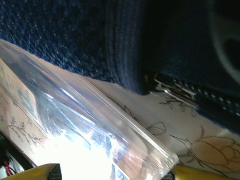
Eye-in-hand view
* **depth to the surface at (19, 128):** 221 mm.
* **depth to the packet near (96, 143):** 123 mm.
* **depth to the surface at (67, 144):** 152 mm.
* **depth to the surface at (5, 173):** 322 mm.
